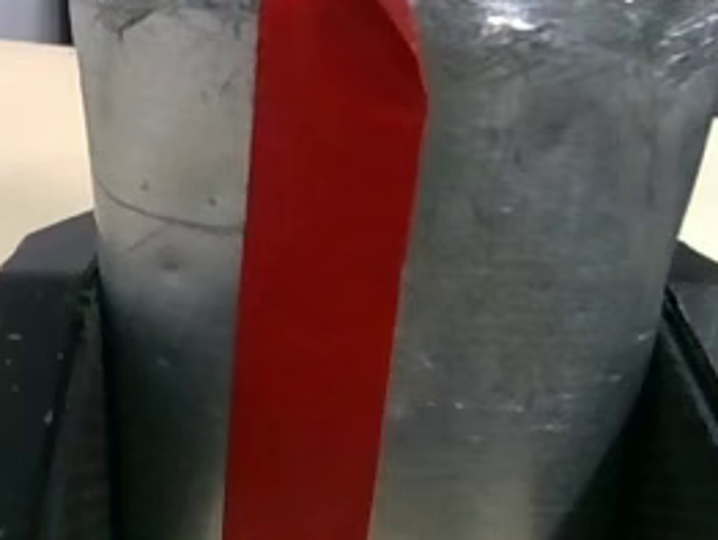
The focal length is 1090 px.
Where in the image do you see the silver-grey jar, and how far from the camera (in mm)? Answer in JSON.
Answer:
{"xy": [379, 286], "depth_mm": 64}

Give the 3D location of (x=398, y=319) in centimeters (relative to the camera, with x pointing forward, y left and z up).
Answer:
(6.5, -0.2, -0.3)

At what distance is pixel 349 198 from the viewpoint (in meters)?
0.06

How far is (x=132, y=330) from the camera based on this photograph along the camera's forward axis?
7.2 cm

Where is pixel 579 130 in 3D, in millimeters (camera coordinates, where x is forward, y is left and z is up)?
(63, -13, 8)

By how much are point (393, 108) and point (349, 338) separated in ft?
0.05

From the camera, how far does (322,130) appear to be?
61 mm

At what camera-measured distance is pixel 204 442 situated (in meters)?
0.07

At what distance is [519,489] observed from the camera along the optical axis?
0.07m

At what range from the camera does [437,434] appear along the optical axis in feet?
0.22

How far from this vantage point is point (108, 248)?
7.3 cm

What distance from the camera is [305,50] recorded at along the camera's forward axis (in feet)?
0.20
